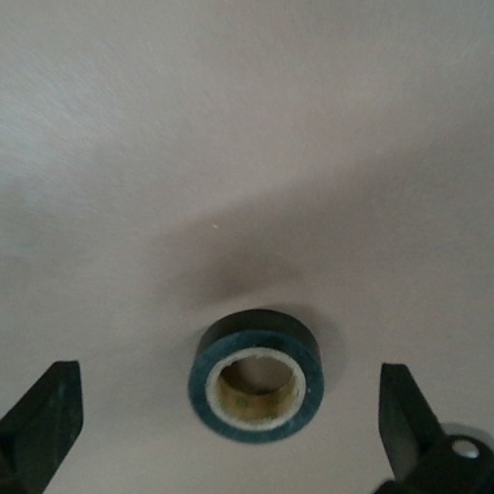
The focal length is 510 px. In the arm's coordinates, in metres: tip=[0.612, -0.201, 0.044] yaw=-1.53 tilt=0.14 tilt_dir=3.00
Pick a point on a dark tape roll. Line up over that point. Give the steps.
Dark tape roll: pixel (254, 375)
Where the gripper would land: (236, 351)
Error right in the picture: about 0.006 m
Error up in the picture: about -0.021 m
Picture right, in the arm's axes = (cos(yaw), sin(yaw)) = (cos(-1.53), sin(-1.53)) = (0.041, -0.999)
Picture up, in the arm's axes = (-sin(yaw), cos(yaw)) = (0.999, 0.041)
Move = error right * picture right + error up * picture up = 0.006 * (0.041, -0.999) + (-0.021) * (0.999, 0.041) = (-0.021, -0.007) m
Goal = tip + move = (0.612, -0.201) + (-0.021, -0.007) = (0.591, -0.208) m
Distance to move = sqrt((-0.021)^2 + (-0.007)^2) = 0.022 m
Lined up to begin with (within 0.02 m)? 0.022 >= 0.02, so no
